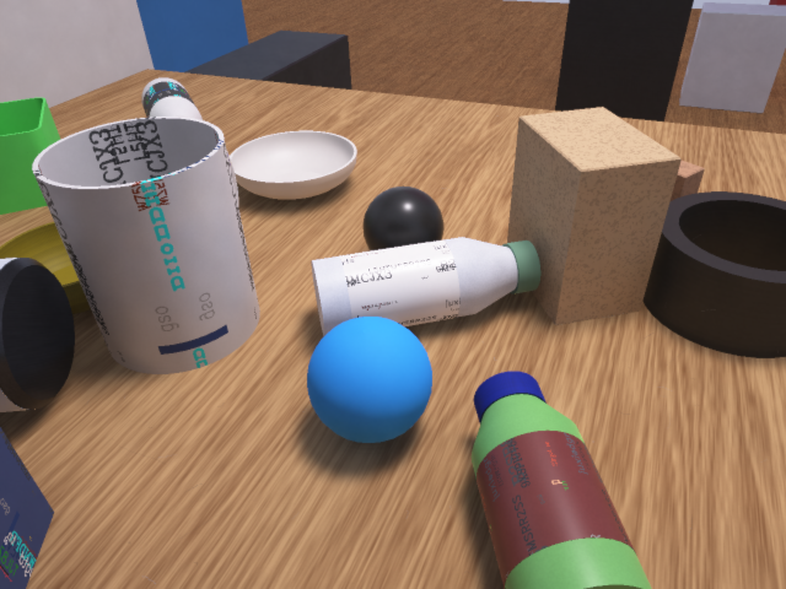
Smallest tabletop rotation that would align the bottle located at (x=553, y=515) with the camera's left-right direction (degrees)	84
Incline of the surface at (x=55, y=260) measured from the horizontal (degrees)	47
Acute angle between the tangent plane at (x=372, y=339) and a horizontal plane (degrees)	11
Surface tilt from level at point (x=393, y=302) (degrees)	73
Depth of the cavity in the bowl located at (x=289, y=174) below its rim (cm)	2.6
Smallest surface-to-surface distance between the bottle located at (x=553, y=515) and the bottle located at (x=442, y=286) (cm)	7.0
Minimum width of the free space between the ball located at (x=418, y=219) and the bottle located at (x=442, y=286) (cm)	1.0
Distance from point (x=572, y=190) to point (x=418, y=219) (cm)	9.9
